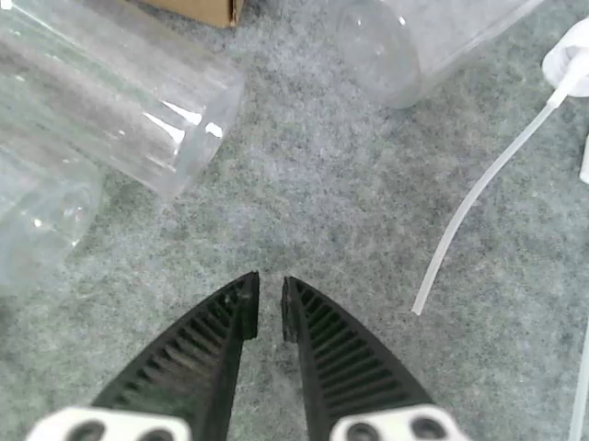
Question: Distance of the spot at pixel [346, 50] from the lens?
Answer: Approximately 6.1 inches.

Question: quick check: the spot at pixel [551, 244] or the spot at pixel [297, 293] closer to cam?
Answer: The spot at pixel [297, 293].

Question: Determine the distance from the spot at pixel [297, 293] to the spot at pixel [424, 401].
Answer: Approximately 2.0 inches.

